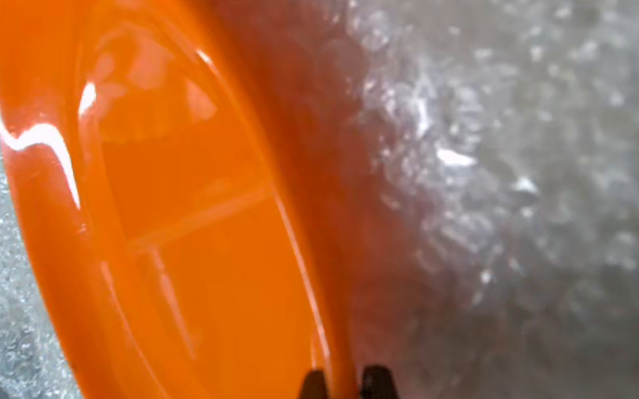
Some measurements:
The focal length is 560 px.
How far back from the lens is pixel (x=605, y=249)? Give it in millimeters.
around 71 millimetres
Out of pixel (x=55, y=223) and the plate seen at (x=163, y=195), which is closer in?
the plate seen at (x=163, y=195)
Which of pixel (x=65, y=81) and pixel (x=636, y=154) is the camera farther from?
pixel (x=65, y=81)
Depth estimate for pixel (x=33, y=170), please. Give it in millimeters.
around 182 millimetres
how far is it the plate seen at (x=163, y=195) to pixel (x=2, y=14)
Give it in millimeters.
around 62 millimetres
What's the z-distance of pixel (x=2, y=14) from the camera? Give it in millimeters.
around 143 millimetres
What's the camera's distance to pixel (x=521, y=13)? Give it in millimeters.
around 64 millimetres
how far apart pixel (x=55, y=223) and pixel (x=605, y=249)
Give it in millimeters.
around 168 millimetres
